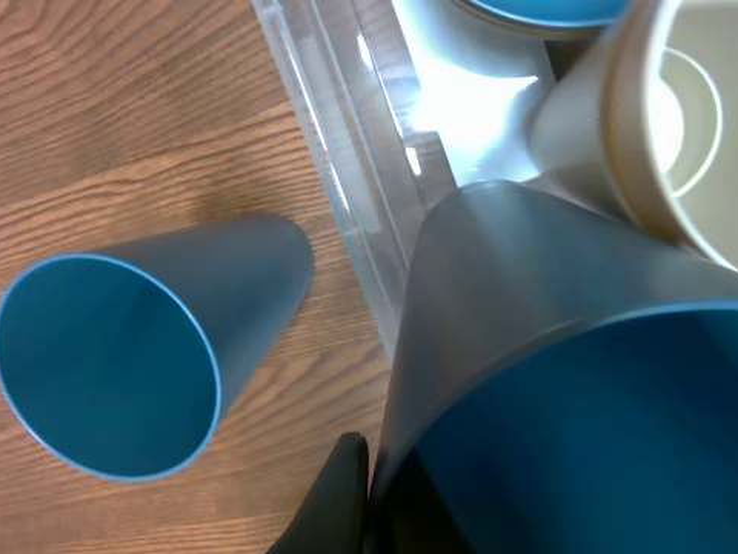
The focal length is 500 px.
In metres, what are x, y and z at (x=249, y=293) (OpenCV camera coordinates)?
(-0.051, 0.007, 0.217)

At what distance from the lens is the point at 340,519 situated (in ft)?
0.207

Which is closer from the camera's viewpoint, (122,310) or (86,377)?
(86,377)

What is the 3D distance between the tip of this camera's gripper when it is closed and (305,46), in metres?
0.154

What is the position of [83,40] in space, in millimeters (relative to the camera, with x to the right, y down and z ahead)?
(-182, -151, 321)

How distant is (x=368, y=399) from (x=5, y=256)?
289 millimetres

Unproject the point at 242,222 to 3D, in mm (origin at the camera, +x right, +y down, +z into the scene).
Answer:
(-73, -31, 291)

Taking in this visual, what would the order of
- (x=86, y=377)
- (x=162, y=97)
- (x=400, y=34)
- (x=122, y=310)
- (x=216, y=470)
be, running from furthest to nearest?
(x=216, y=470) → (x=162, y=97) → (x=400, y=34) → (x=122, y=310) → (x=86, y=377)

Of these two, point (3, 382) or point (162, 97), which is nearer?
point (3, 382)

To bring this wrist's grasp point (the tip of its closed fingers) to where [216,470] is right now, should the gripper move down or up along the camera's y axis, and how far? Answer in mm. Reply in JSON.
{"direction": "down", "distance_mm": 118}

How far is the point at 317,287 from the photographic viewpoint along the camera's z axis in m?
0.338

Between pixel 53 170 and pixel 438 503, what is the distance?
377 mm

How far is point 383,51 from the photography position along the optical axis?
0.953ft

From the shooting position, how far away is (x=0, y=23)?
327mm

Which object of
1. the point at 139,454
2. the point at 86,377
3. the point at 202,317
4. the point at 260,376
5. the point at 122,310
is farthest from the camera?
the point at 260,376

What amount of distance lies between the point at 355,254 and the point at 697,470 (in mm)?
126

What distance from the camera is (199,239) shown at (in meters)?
0.226

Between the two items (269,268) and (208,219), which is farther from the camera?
(208,219)

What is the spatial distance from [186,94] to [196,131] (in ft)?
0.075

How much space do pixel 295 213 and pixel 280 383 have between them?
12.5cm

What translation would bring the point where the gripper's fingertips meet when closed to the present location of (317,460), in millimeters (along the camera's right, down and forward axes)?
(-40, 104, 281)

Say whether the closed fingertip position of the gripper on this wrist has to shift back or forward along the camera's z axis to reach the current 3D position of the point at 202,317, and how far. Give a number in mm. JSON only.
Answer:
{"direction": "forward", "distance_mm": 77}

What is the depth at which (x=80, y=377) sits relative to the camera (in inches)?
8.78

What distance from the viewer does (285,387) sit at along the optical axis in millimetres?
364

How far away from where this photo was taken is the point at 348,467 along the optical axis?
0.078m

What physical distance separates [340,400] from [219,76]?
0.230 m

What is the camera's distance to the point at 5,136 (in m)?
0.348
